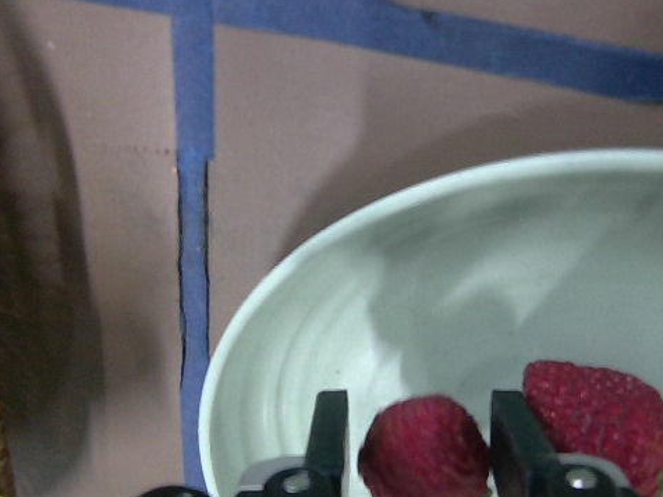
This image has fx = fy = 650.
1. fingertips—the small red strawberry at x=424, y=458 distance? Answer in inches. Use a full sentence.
The gap from the gripper tips to the small red strawberry at x=424, y=458 is around 0.8 inches.
